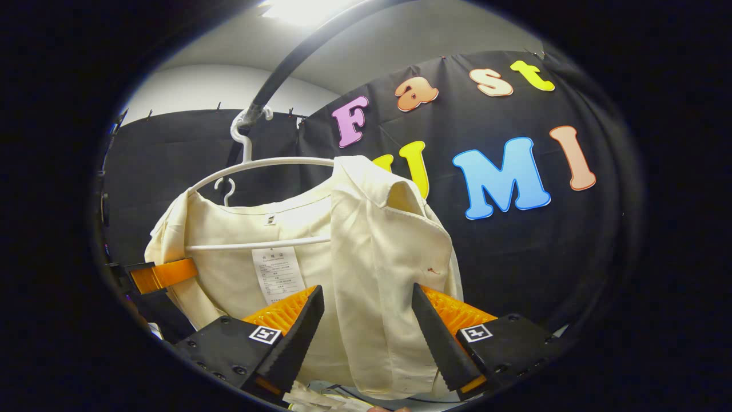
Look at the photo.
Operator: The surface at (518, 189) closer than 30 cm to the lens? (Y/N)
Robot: N.
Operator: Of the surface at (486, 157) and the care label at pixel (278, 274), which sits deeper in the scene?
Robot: The surface at (486, 157).
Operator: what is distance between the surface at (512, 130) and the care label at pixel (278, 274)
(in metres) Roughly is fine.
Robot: 0.84 m.
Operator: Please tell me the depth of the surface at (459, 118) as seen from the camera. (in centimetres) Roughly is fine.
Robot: 60 cm.
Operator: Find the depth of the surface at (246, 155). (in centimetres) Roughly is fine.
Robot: 16 cm.
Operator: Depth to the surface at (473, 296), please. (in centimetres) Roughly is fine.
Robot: 56 cm.
